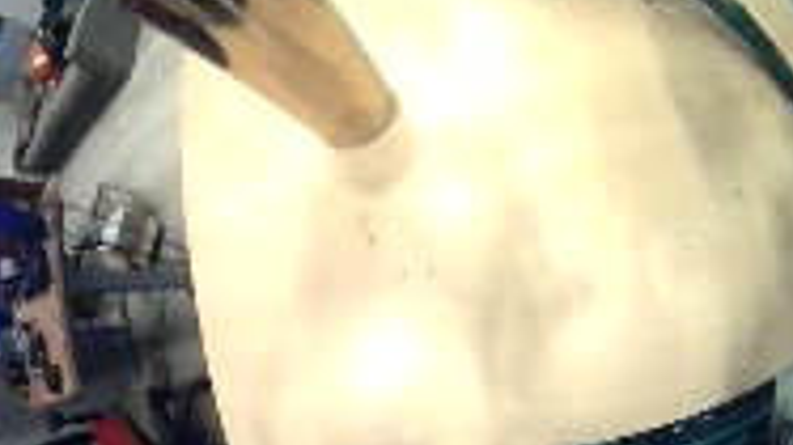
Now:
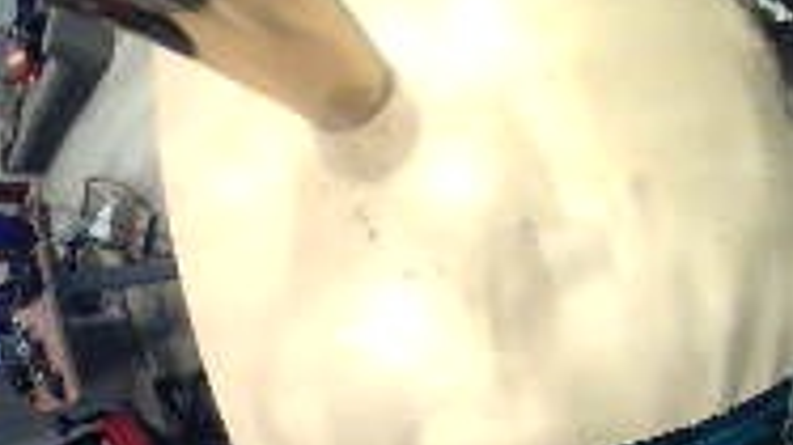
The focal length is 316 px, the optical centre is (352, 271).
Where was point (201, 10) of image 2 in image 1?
[237, 31]
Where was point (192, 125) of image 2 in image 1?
[213, 135]
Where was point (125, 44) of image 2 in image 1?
[149, 57]
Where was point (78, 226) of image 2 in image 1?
[88, 228]
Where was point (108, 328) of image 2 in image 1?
[107, 332]
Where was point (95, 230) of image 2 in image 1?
[104, 233]
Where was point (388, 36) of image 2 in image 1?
[397, 64]
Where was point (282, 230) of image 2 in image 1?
[290, 236]
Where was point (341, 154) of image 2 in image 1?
[348, 168]
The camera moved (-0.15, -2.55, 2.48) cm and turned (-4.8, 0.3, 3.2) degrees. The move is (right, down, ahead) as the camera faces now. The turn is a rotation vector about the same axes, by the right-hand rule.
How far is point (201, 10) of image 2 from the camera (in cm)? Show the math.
Same point in image 1: (237, 31)
Lens distortion: too large to triangulate
Depth ~ 11.8 cm
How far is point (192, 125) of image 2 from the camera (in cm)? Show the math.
Same point in image 1: (213, 135)
Lens distortion: too large to triangulate
Depth ~ 41.4 cm
